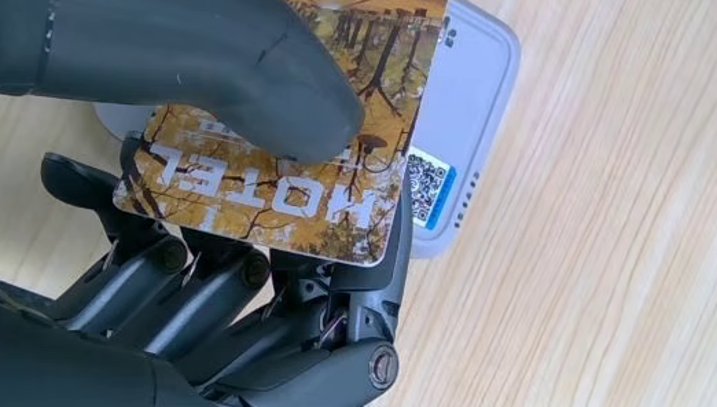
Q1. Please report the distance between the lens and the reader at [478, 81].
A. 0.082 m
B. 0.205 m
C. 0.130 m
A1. B. 0.205 m

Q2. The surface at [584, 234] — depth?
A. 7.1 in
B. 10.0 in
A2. B. 10.0 in

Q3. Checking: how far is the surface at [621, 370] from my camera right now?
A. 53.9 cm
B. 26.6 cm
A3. B. 26.6 cm

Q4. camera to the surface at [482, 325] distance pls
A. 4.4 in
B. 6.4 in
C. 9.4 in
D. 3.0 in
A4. C. 9.4 in

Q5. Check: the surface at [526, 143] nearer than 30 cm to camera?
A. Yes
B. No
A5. A. Yes

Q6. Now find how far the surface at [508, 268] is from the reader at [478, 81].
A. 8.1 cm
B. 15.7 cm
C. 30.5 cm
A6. A. 8.1 cm

